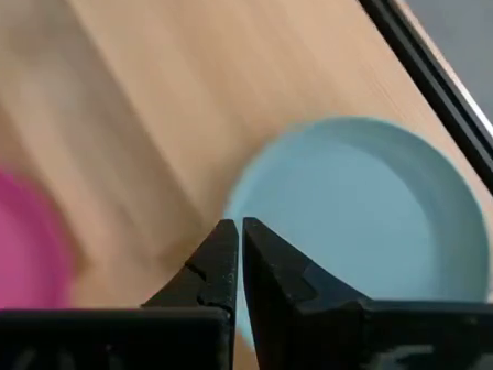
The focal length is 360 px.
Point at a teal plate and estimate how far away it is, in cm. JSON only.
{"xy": [348, 186], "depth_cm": 25.3}
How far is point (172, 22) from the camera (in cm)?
27.4
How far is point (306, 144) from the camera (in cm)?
25.2
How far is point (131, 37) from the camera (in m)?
0.270
